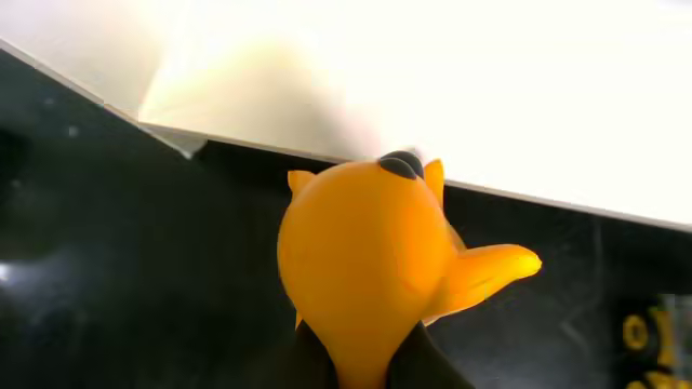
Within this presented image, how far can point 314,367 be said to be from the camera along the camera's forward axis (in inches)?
2.74

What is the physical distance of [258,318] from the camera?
0.307m

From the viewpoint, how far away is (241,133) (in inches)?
10.26

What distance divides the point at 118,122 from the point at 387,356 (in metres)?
0.445

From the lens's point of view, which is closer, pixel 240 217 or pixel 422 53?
pixel 422 53

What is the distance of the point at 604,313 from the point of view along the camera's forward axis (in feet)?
0.869

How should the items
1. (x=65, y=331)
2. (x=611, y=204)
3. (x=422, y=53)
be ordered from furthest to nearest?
(x=65, y=331) > (x=422, y=53) > (x=611, y=204)

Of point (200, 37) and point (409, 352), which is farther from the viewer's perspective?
point (200, 37)

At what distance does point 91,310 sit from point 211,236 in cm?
13.6

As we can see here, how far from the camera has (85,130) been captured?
1.348ft

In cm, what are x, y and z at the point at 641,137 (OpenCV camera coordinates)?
(18.2, -3.5, 20.8)

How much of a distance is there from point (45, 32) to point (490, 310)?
369mm

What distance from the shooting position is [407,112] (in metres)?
0.243

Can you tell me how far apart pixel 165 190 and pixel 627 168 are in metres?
0.387

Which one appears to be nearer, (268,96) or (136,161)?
(268,96)

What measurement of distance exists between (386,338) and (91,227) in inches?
15.74

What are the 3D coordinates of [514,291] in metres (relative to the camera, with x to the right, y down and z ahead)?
(0.140, 0.077, 0.279)

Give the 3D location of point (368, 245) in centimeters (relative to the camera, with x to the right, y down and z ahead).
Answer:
(0.6, 1.1, 7.6)

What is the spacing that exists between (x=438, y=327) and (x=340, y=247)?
0.238 meters

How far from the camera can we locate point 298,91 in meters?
0.264

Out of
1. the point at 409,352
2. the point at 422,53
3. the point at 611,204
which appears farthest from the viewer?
the point at 422,53

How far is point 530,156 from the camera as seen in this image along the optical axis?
0.715ft

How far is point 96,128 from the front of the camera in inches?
16.09
